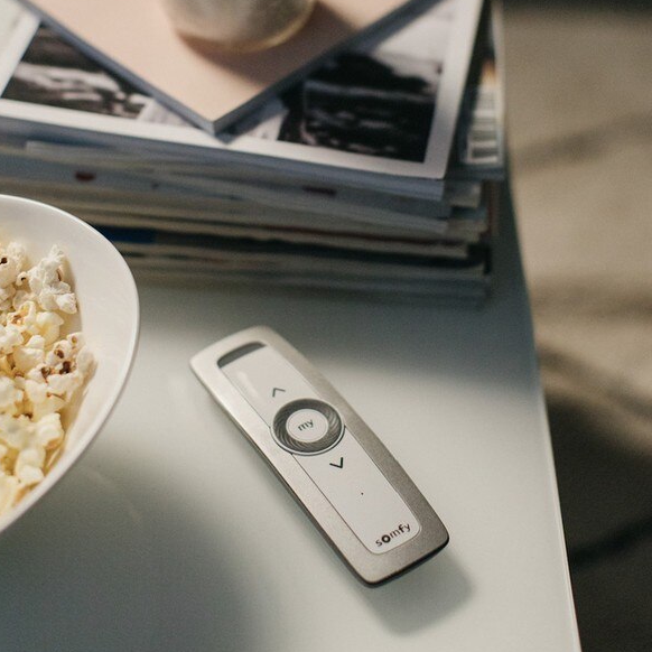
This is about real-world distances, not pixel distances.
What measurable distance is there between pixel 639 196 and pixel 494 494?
2.78 ft

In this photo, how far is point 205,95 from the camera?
0.51m

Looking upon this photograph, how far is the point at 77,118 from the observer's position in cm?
50

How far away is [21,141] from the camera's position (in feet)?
1.71

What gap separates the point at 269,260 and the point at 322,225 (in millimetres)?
45

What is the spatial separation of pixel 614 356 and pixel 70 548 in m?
0.73

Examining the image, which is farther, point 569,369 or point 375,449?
point 569,369

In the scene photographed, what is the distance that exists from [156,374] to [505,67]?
1.07 metres

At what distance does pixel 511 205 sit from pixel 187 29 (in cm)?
27

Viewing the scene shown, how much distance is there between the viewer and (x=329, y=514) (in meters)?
0.42

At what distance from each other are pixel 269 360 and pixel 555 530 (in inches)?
7.4

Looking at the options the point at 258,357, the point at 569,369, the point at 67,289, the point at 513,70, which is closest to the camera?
the point at 67,289

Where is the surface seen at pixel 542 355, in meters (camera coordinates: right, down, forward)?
(0.26, 0.04, 0.98)

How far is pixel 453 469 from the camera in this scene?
18.5 inches

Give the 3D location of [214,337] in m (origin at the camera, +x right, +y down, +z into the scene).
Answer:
(-0.07, 0.01, 0.53)

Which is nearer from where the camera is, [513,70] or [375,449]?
[375,449]

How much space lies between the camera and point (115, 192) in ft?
1.73

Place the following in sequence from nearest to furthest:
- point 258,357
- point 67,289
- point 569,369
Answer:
point 67,289, point 258,357, point 569,369

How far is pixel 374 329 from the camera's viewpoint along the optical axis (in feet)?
1.79

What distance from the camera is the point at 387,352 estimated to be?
0.53 m

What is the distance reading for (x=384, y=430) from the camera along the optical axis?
19.2 inches

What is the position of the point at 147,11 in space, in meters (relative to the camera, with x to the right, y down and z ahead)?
(-0.12, -0.21, 0.57)
